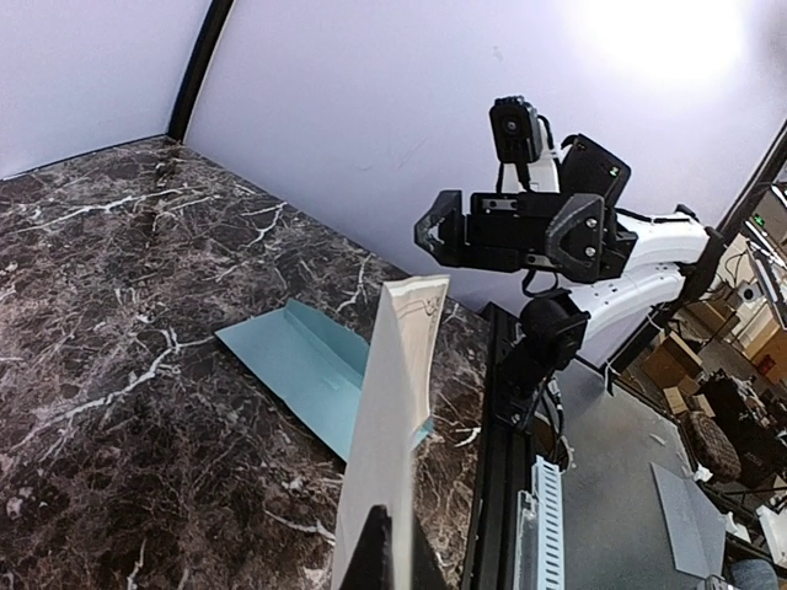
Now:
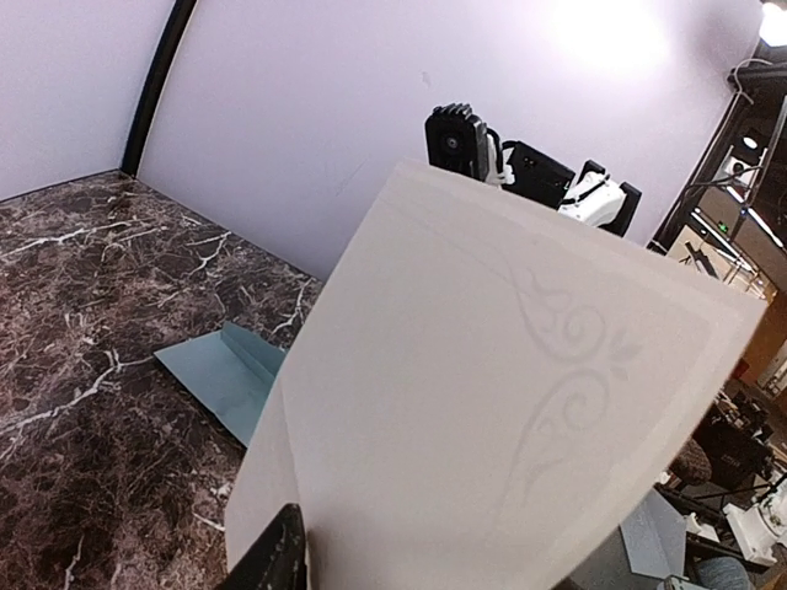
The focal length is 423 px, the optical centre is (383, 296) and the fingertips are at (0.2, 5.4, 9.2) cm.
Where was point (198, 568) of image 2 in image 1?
[272, 571]
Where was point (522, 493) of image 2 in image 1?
out of view
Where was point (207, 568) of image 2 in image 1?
[281, 570]
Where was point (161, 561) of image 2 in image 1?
[232, 564]
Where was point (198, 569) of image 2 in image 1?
[272, 572]
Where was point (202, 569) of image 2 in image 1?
[276, 572]
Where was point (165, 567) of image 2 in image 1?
[236, 571]
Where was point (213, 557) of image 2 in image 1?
[287, 558]
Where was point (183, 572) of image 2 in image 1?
[256, 575]
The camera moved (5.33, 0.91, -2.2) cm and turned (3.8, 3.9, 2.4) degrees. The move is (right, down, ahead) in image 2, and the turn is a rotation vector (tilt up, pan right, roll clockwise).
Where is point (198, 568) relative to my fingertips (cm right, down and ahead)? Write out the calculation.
In image 1: (272, 571)
Lens distortion: too large to triangulate
Depth by eye ≈ 25.6 cm
Right of the camera ≈ -14.2 cm
Down from the camera ≈ 20.8 cm
Offset = (right, down, depth) − fingertips = (-14.2, 20.8, 25.6) − (0.2, 5.4, 9.2) = (-14.4, 15.4, 16.4) cm
Would the fingertips close on that exact spot? no
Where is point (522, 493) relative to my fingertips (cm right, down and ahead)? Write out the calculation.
In image 1: out of view, so can't triangulate
Depth by eye ≈ 5.9 cm
Right of the camera ≈ 2.2 cm
Down from the camera ≈ 3.1 cm
Offset = (right, down, depth) − fingertips = (2.2, 3.1, 5.9) − (0.2, 5.4, 9.2) = (2.0, -2.3, -3.3) cm
Would the fingertips close on that exact spot? no
